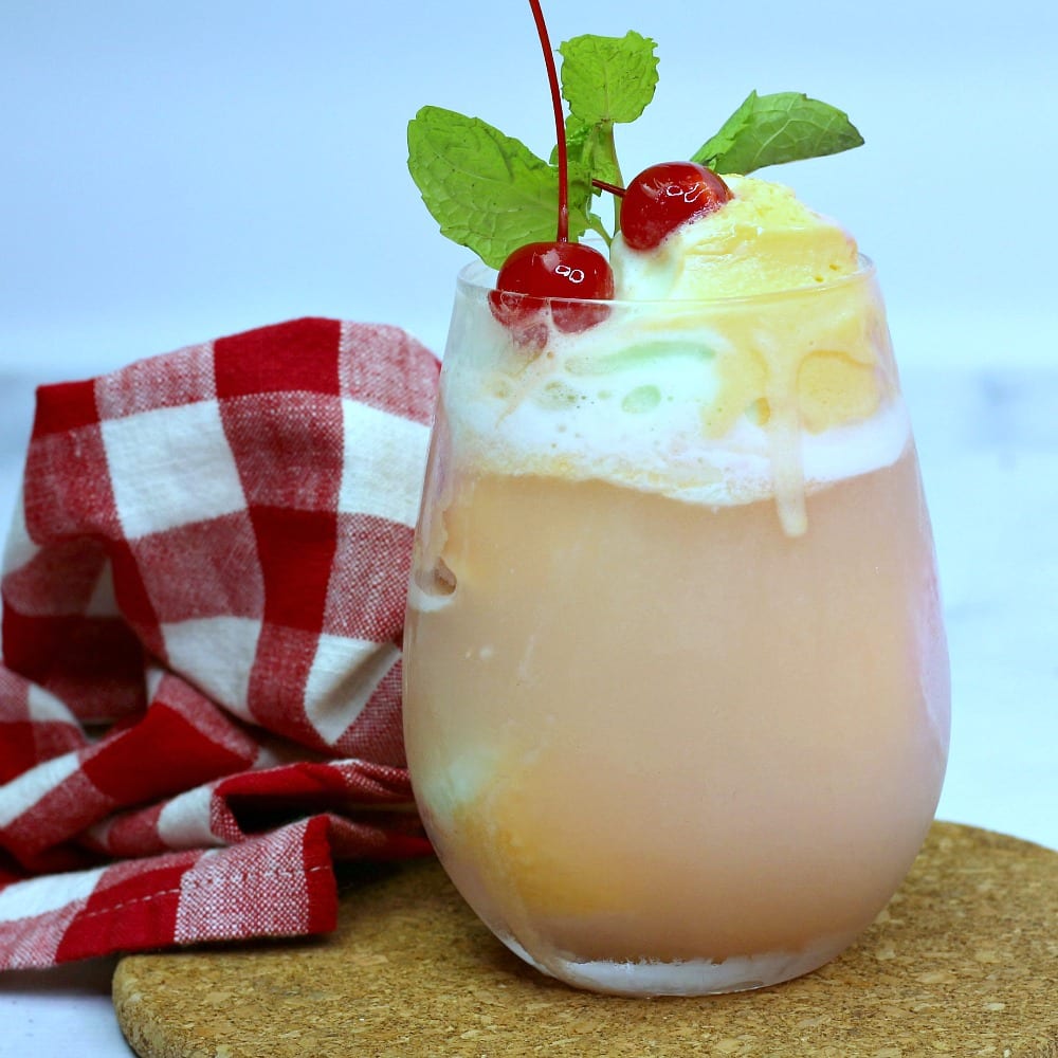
What does the stemless wine glass near column 674, row 634 measure across?
about 8.9 cm
How long is the maraschino cherry near column 668, row 201 please?
about 1.8 cm
How long does the glass rim measure from end to end?
about 7.2 cm
Compute the depth of the glass base in camera coordinates.
about 49.6 cm
